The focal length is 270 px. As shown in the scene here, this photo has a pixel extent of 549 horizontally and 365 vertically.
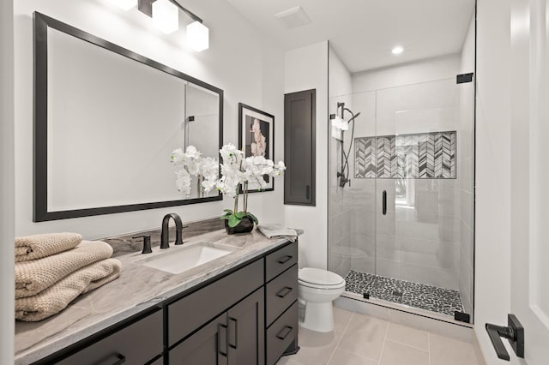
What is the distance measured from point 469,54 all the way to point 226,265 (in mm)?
2754

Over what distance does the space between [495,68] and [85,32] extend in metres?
2.23

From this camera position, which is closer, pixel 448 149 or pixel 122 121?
pixel 122 121

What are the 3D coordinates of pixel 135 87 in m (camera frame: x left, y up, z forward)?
(0.76, 0.52, 1.49)

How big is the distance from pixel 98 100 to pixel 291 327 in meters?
1.79

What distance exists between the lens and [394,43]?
2.79 metres

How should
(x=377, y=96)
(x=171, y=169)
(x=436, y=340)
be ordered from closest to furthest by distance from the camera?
(x=171, y=169), (x=436, y=340), (x=377, y=96)

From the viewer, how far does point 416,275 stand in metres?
2.74

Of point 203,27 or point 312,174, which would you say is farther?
point 312,174

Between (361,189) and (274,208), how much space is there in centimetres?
95

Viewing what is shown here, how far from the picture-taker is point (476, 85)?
2178mm

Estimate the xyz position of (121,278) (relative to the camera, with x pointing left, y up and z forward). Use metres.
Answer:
(0.60, -0.38, 1.08)

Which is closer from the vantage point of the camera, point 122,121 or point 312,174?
point 122,121

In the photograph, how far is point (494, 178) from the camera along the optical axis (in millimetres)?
1629

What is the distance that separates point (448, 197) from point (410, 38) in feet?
5.25

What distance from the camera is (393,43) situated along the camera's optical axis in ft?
9.17

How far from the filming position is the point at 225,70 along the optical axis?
2.13m

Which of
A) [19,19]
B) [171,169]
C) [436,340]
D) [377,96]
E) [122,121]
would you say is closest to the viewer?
[19,19]

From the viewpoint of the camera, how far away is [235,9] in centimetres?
224

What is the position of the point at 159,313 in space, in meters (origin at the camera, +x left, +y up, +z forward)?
(0.40, -0.45, 0.95)

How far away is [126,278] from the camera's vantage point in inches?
42.4

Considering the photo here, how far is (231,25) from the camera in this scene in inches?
86.6

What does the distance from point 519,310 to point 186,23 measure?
2.11m
